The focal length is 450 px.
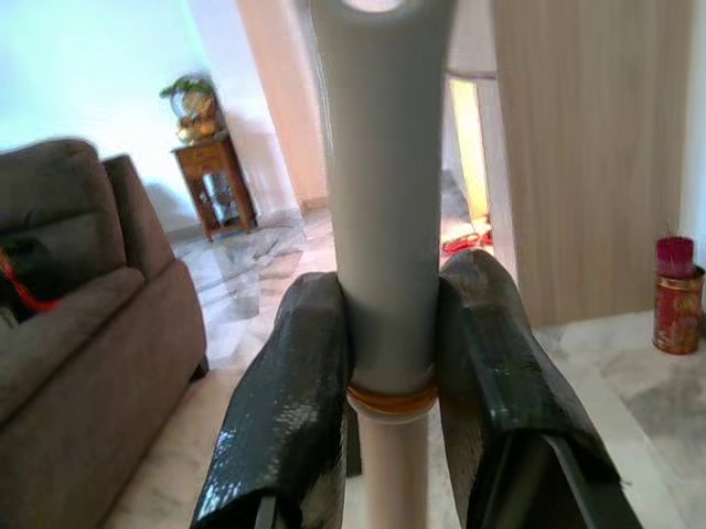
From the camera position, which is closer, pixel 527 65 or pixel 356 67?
pixel 356 67

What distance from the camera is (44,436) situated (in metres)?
0.91

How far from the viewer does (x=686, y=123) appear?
112.1cm

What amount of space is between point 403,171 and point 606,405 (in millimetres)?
1258

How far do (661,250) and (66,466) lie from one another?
1468 mm

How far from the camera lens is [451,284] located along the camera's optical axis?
8.5 cm

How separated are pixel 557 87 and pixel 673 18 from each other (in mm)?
269

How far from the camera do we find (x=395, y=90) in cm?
6.8

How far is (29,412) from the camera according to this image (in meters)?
0.89

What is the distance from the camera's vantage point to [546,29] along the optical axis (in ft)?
3.48

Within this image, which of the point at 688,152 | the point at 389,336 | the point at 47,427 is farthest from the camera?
the point at 688,152

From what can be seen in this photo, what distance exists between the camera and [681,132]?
1.13 metres

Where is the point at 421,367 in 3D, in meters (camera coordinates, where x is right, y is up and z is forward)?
(0.014, -0.021, 0.092)

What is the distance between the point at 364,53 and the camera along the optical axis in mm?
64

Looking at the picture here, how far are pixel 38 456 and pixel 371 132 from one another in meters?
1.11

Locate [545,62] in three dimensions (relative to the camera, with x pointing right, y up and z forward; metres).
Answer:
(0.470, 0.494, 1.097)

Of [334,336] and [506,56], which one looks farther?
[506,56]
